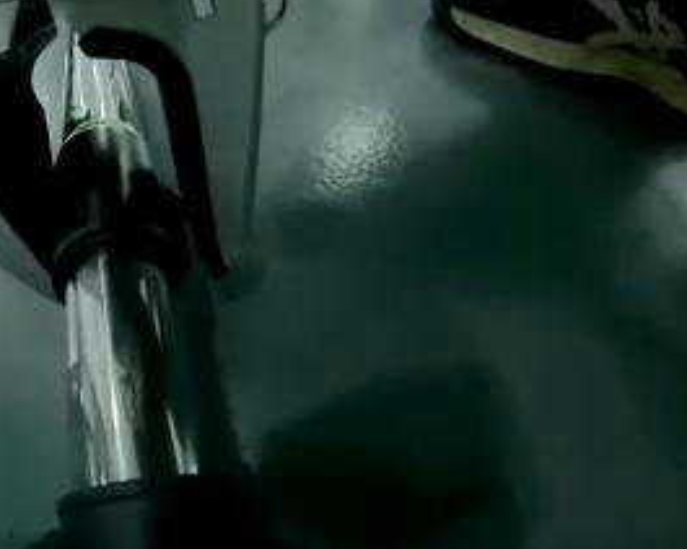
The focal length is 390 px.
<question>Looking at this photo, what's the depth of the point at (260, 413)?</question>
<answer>13.9 centimetres</answer>
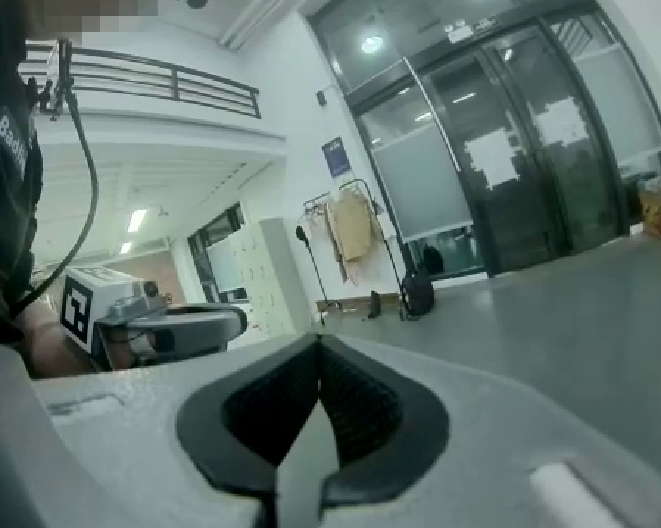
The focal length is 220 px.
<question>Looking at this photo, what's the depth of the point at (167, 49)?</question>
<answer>155.2 centimetres</answer>
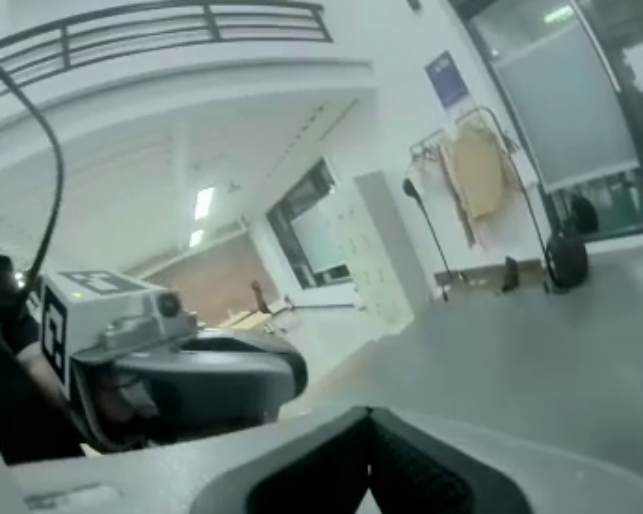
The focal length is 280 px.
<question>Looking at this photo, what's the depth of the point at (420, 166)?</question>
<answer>254.8 centimetres</answer>
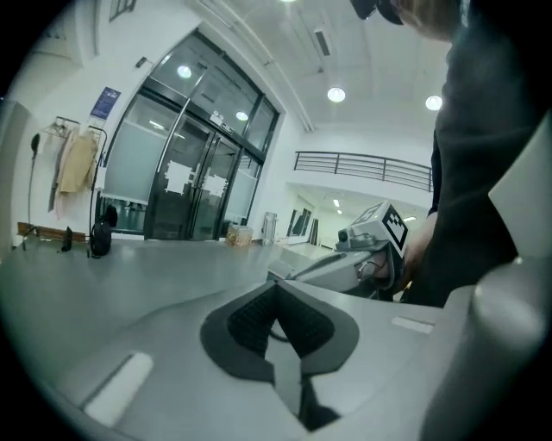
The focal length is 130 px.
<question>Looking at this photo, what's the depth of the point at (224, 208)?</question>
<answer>292.2 centimetres</answer>
